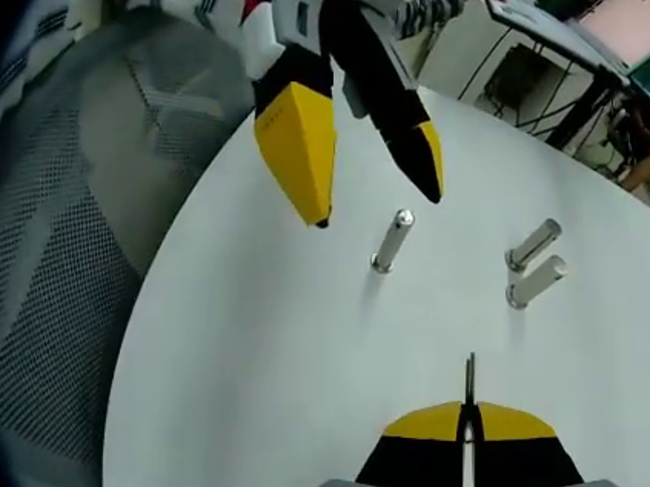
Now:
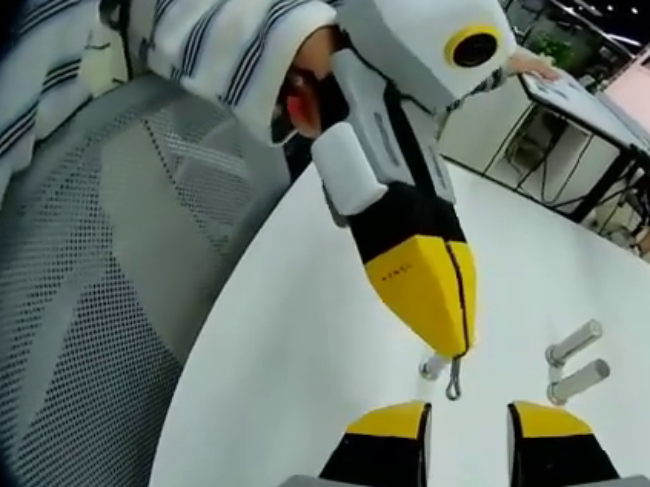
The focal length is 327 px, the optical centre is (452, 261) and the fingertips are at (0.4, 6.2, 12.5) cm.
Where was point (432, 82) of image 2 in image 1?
out of view
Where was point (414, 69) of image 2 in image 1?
out of view
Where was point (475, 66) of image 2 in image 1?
out of view
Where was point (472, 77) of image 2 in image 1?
out of view
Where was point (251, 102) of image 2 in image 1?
[224, 3]
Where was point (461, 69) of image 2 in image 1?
out of view
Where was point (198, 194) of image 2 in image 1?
[178, 136]
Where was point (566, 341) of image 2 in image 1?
[525, 244]
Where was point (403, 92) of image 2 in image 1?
out of view
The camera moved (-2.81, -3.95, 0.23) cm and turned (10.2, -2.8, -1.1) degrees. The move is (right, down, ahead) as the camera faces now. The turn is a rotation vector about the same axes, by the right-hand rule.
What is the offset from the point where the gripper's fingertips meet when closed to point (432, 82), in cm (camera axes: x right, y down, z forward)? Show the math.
Same point in image 1: out of view, so can't triangulate
Estimated depth ≈ 14.3 cm
Right of the camera ≈ -1.0 cm
Down from the camera ≈ -8.8 cm
From the fingertips = (right, down, depth) - fingertips = (-1.0, -8.8, 14.3) - (0.4, 6.2, 12.5) = (-1.4, -15.0, 1.8) cm
Between the fingers? no
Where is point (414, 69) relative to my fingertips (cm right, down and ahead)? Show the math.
Same point in image 1: out of view, so can't triangulate
Estimated depth ≈ 13.1 cm
Right of the camera ≈ -1.7 cm
Down from the camera ≈ -8.8 cm
From the fingertips = (right, down, depth) - fingertips = (-1.7, -8.8, 13.1) - (0.4, 6.2, 12.5) = (-2.1, -15.0, 0.6) cm
Between the fingers? no
